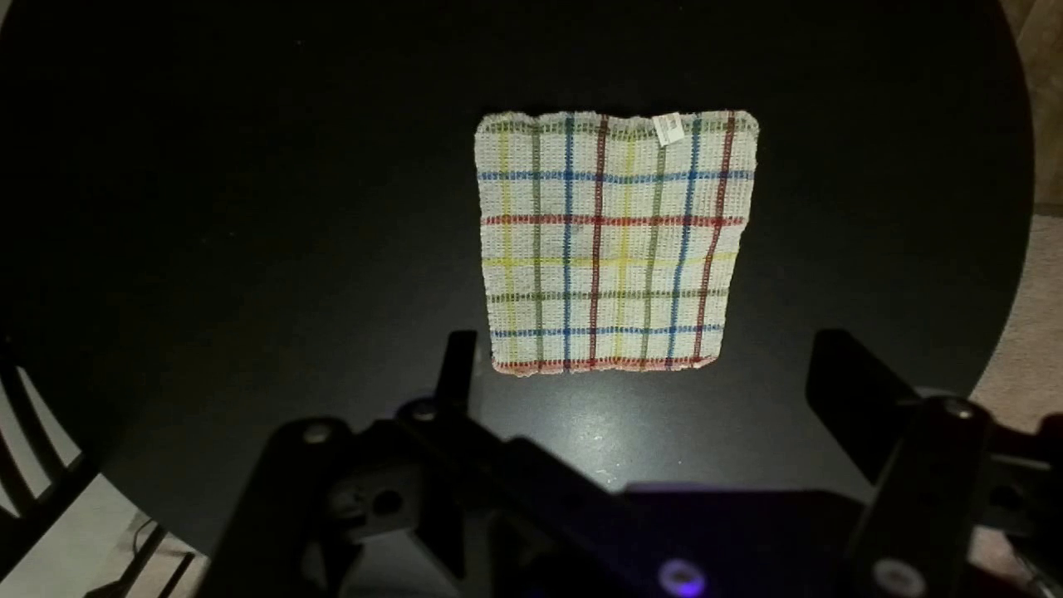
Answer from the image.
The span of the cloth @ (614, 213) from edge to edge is 24.7 centimeters.
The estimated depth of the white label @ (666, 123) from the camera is 52.6 centimeters.
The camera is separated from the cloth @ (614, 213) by 57.0 centimeters.
